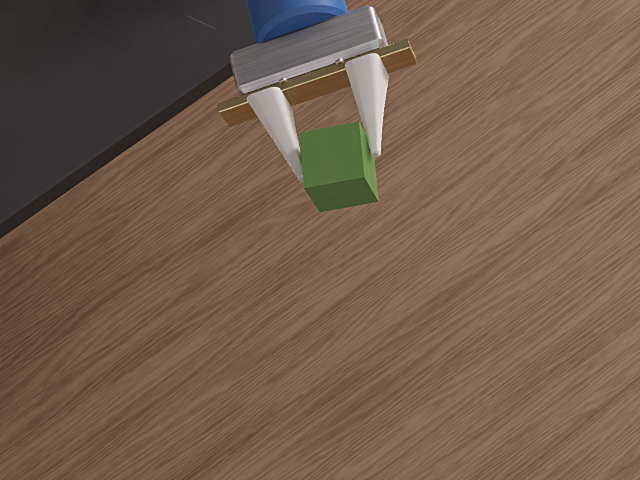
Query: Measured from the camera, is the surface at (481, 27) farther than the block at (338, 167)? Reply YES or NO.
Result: YES
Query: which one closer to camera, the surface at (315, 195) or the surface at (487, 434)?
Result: The surface at (315, 195)
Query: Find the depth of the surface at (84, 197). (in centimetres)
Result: 213 centimeters
